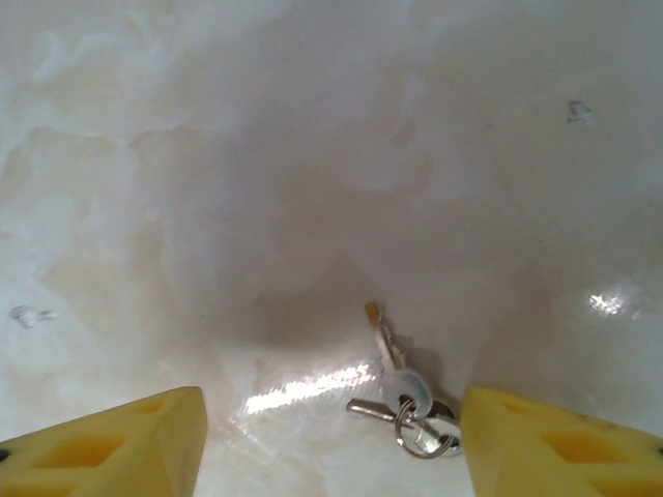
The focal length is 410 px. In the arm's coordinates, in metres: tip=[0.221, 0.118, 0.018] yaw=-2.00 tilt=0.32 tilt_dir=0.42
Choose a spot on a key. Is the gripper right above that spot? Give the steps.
Key: at (401, 383)
Where the gripper would land: (344, 381)
Gap right in the picture: about 0.015 m
Gap up in the picture: about 0.001 m
Picture right, in the arm's axes = (cos(yaw), sin(yaw)) = (cos(-2.00), sin(-2.00)) = (-0.416, -0.909)
Picture up, in the arm's axes = (-sin(yaw), cos(yaw)) = (0.909, -0.416)
Move = gap right * picture right + gap up * picture up = 0.015 * (-0.416, -0.909) + 0.001 * (0.909, -0.416) = (-0.005, -0.014) m
New position = tip + move = (0.221, 0.118) + (-0.005, -0.014) = (0.216, 0.104) m
Distance to move = sqrt((-0.005)^2 + (-0.014)^2) = 0.015 m
Lined up (within 0.02 m)? 0.015 < 0.02, so yes
